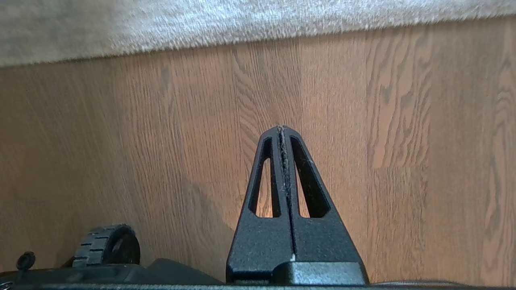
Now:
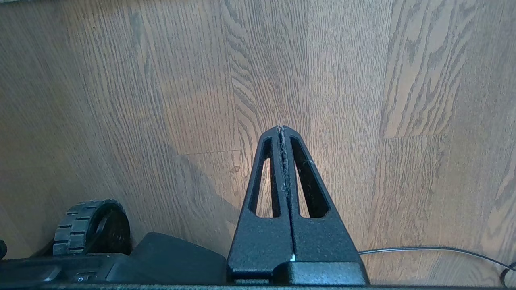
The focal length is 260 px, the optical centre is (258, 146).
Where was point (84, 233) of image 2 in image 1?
[102, 251]
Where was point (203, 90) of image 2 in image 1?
[215, 127]
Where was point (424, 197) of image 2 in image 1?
[416, 226]
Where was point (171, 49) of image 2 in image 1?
[191, 94]
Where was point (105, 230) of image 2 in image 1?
[120, 251]
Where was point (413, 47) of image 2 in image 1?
[386, 92]
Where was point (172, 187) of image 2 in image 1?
[182, 214]
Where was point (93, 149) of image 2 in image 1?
[117, 177]
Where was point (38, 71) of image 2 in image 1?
[84, 111]
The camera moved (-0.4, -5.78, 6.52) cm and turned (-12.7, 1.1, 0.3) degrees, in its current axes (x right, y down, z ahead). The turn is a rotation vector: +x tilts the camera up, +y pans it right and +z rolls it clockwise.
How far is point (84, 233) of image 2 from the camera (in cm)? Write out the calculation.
Match in image 1: (102, 251)
Lens distortion: small
Without the rotation = (102, 251) rotated by (12.7, -1.1, -0.3) degrees = (105, 190)
Parallax in y = 190 - 233 = -43 px
Pixels from centre = 190 - 146 = 44 px
Depth = (focal length · move down - pixels from centre · move ahead) / parallax = (260 · (-5.78) - 44 · 6.52) / (-43) = (-1502.8 - 286.88) / (-43) = -1789.68 / (-43) = 41.6 cm
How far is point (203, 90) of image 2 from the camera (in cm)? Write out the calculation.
Match in image 1: (215, 127)
Lens distortion: small
Without the rotation = (215, 127) rotated by (12.7, -1.1, -0.3) degrees = (208, 67)
Parallax in y = 67 - 90 = -23 px
Pixels from centre = 67 - 146 = -79 px
Depth = (focal length · move down - pixels from centre · move ahead) / parallax = (260 · (-5.78) - (-79) · 6.52) / (-23) = (-1502.8 - (-515.08)) / (-23) = -987.72 / (-23) = 42.9 cm
